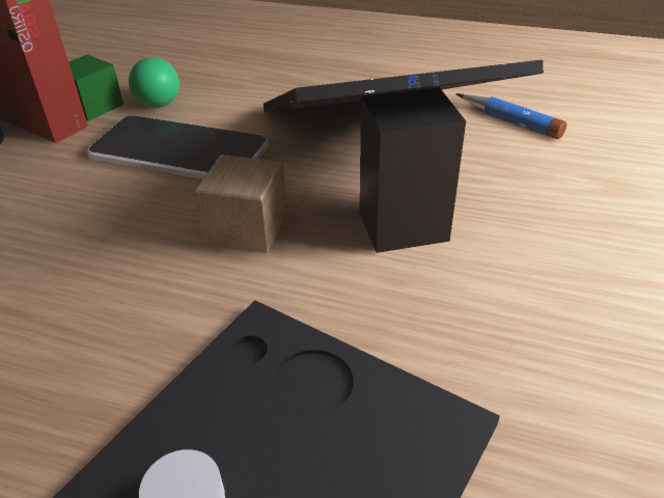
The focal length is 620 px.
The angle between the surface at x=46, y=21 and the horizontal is 90 deg.
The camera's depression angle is 40 deg.
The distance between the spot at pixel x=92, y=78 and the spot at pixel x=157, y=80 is 6 cm.
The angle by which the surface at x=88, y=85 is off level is 90 deg.
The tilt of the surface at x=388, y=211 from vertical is 0 deg.
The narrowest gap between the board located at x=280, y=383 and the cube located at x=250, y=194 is 5 cm.
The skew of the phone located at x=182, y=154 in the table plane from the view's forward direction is 71 deg.
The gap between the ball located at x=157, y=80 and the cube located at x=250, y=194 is 17 cm.
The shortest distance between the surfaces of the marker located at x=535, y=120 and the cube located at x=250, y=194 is 23 cm.
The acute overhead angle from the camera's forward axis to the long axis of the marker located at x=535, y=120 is 47 deg.
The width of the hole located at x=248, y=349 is 2 cm.
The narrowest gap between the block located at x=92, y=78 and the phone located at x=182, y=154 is 3 cm.
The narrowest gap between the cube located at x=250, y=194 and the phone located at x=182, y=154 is 3 cm.
